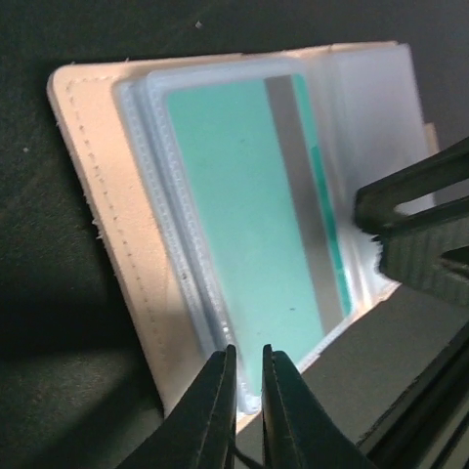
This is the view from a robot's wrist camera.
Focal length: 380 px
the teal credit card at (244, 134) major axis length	8.6 centimeters
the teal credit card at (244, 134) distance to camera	10.4 centimeters
